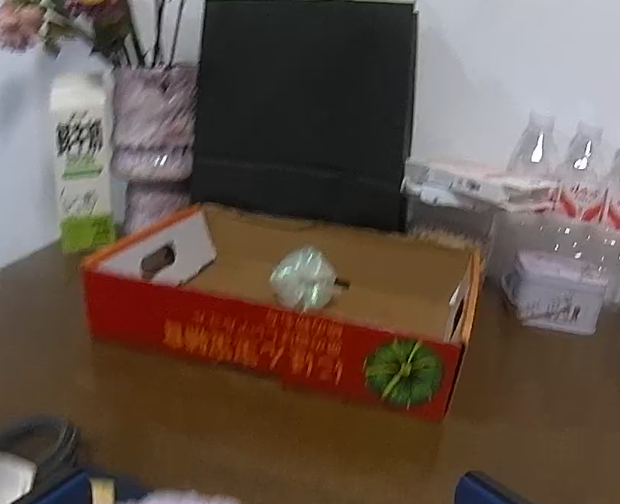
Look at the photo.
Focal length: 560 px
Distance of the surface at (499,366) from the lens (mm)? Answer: It's about 492mm away.
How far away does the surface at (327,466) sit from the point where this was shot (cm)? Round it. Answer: Around 35cm.
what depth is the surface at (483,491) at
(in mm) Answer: 110mm.
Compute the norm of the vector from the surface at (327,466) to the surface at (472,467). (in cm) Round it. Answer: It's about 10cm.
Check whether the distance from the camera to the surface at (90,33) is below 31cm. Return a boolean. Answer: False
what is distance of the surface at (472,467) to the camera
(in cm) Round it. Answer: The depth is 36cm.
